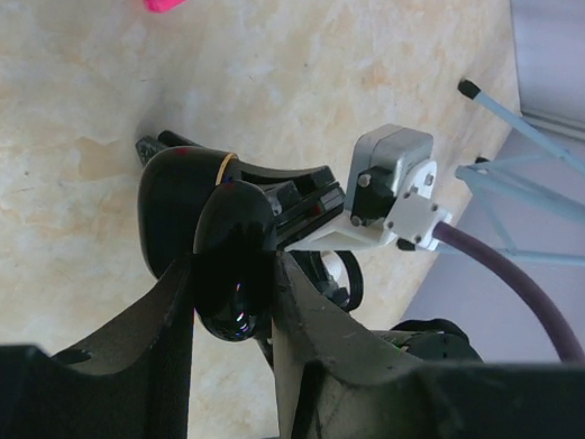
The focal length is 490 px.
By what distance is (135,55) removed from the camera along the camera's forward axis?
28.3 cm

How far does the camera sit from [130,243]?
0.347 meters

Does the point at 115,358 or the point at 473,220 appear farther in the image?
the point at 473,220

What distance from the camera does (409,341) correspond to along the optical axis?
217mm

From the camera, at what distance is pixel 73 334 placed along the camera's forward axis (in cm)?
34.1

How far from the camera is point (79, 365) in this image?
66 mm

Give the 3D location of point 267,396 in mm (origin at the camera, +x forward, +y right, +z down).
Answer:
(650, -35, 235)

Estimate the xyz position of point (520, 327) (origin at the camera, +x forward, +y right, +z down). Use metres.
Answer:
(0.923, 0.403, 0.192)

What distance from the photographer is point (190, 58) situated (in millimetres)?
316

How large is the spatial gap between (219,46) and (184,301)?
0.262 m

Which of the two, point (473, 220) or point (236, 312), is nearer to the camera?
point (236, 312)

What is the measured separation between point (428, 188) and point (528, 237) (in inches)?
31.91

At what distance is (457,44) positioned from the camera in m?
0.625

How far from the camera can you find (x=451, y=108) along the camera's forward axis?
2.291 ft

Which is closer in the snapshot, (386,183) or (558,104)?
(386,183)

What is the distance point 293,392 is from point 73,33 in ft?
0.774

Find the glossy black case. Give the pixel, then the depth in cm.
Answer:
(234, 309), 13.1 cm
